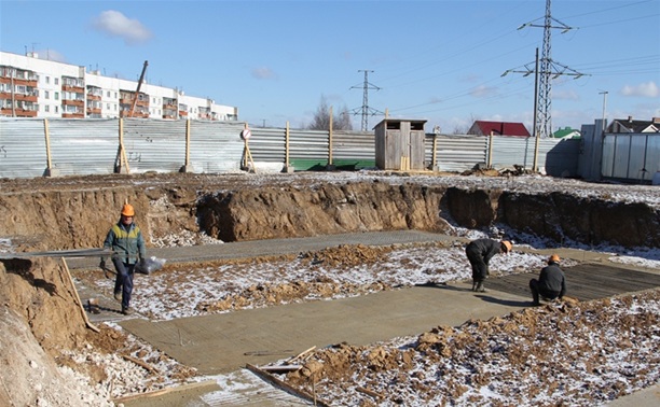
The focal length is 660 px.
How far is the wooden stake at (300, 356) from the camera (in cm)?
799.6
